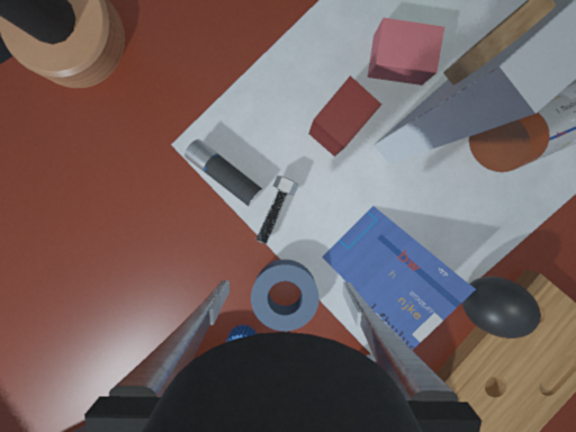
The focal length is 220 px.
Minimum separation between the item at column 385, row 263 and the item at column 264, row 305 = 0.018 m
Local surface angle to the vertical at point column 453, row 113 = 0°
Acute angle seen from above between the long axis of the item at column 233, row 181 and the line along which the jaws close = 37°
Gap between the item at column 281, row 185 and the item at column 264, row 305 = 0.020 m
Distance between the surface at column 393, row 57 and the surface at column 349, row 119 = 0.071 m
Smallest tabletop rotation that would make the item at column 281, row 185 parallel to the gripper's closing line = 67°
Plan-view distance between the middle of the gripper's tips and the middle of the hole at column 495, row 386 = 0.239 m
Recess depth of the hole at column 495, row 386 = 0.011 m
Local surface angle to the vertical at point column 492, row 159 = 0°
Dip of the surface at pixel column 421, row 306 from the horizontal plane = 24°
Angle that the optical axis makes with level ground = 86°
